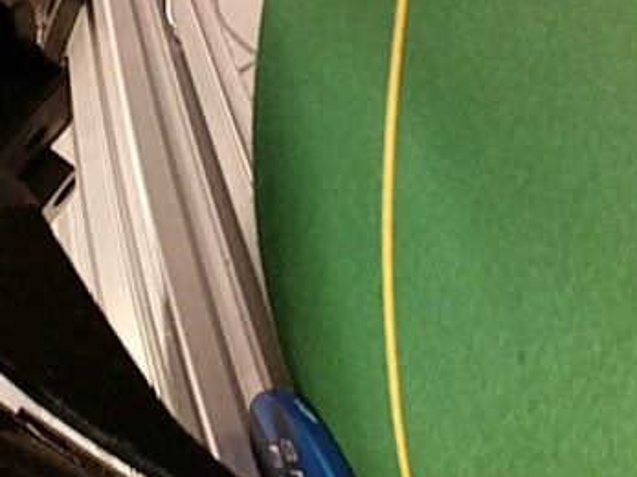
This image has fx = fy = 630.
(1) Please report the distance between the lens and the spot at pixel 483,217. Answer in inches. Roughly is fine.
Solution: about 3 inches
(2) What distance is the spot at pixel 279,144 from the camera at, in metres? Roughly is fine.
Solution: about 0.10 metres
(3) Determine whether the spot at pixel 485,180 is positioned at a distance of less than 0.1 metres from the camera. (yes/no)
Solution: yes
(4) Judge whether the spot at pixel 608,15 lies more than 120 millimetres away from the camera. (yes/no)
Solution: no
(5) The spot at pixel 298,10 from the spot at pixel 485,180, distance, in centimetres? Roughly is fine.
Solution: about 5 centimetres
